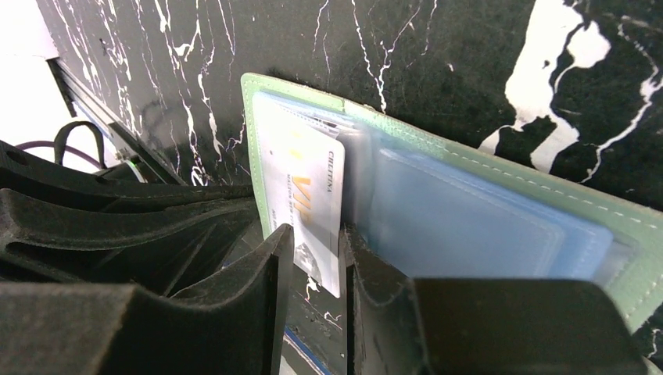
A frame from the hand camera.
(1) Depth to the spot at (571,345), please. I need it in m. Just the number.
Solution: 0.029
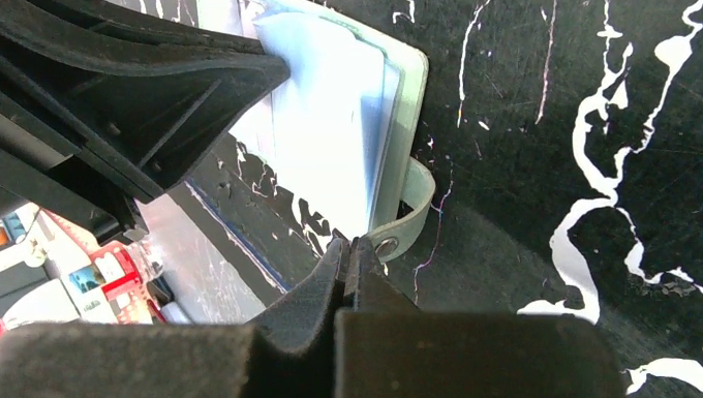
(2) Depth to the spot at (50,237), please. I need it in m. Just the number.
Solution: 0.969
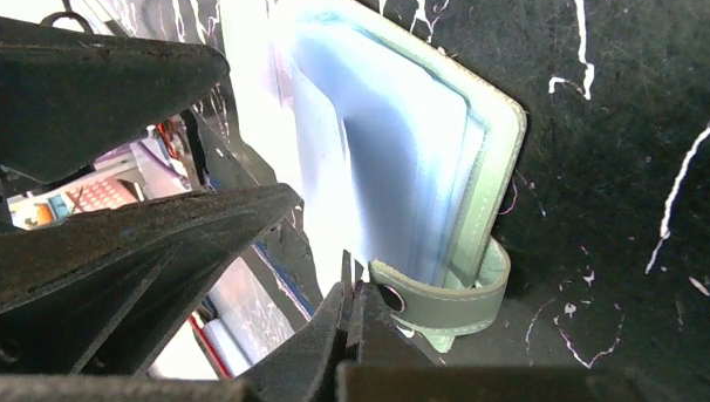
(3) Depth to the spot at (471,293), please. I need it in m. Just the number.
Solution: 0.136
